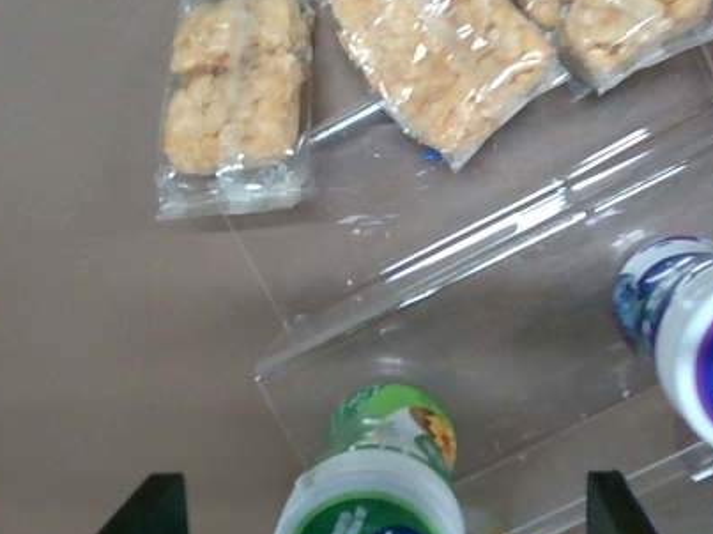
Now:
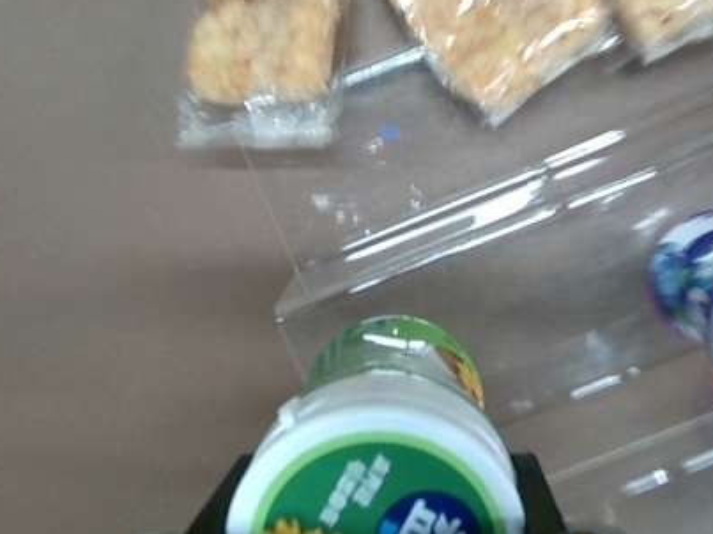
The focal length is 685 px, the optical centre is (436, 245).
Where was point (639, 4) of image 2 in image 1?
[584, 39]
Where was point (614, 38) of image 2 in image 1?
[564, 74]
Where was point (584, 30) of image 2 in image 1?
[532, 71]
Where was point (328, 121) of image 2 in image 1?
[298, 181]
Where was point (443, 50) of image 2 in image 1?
[401, 102]
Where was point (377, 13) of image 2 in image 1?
[343, 71]
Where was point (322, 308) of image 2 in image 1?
[299, 365]
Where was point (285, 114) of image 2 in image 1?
[258, 178]
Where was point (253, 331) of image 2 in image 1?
[254, 386]
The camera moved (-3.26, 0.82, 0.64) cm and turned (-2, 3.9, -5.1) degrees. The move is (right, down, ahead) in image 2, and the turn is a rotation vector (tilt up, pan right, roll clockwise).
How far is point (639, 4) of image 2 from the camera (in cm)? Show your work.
In image 1: (584, 39)
Lens distortion: small
Without the rotation = (584, 39) rotated by (2, -3.9, 5.1) degrees = (556, 28)
Disparity in x = 556 - 639 = -83 px
Pixels from centre = 556 - 436 = 120 px
Depth = (focal length * move right - pixels from centre * move ahead) / disparity = (685 * (-3.26) - 120 * 0.64) / (-83) = (-2233.1 - 76.8) / (-83) = -2309.9 / (-83) = 27.8 cm
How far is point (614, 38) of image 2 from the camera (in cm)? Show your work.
In image 1: (564, 74)
Lens distortion: small
Without the rotation = (564, 74) rotated by (2, -3.9, 5.1) degrees = (533, 60)
Disparity in x = 533 - 614 = -81 px
Pixels from centre = 533 - 436 = 97 px
Depth = (focal length * move right - pixels from centre * move ahead) / disparity = (685 * (-3.26) - 97 * 0.64) / (-81) = (-2233.1 - 62.08) / (-81) = -2295.18 / (-81) = 28.3 cm
